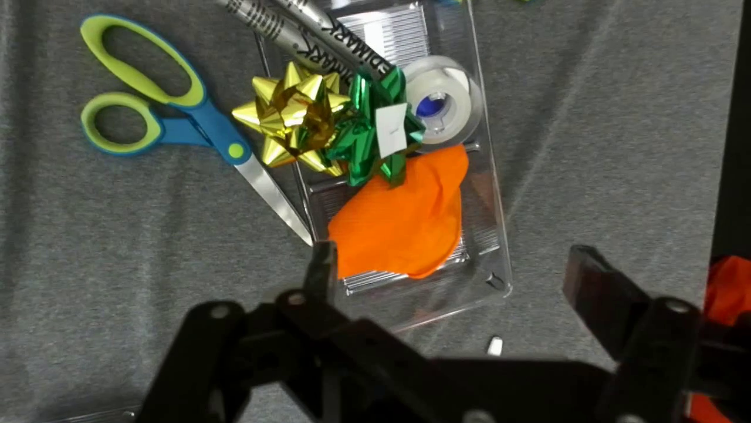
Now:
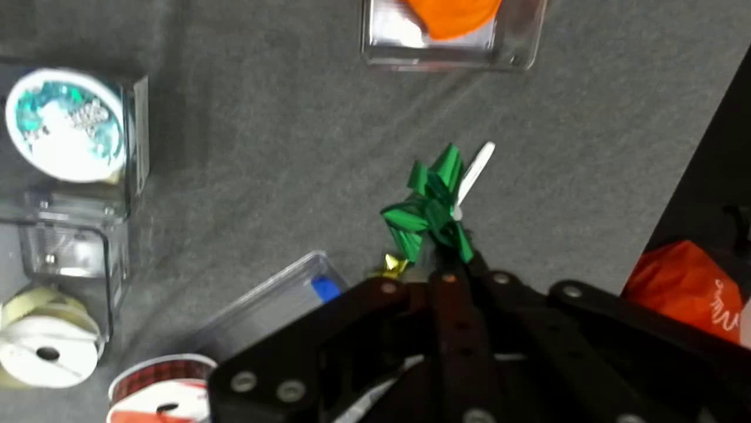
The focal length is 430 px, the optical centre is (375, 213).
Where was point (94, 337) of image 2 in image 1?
out of view
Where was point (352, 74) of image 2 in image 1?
hidden
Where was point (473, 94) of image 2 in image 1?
[462, 300]
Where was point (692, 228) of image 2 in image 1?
[727, 245]
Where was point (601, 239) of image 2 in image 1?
hidden
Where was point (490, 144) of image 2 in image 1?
[496, 339]
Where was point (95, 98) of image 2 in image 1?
out of view
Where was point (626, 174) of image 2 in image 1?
hidden
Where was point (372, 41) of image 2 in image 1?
[349, 290]
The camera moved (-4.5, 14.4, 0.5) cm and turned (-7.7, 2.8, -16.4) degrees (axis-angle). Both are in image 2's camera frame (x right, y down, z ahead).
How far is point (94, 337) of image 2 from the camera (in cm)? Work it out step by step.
In image 1: out of view, so can't triangulate
Estimated depth: about 39.9 cm
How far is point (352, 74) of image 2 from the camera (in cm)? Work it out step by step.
In image 1: hidden, so can't triangulate
Estimated depth: about 35.5 cm
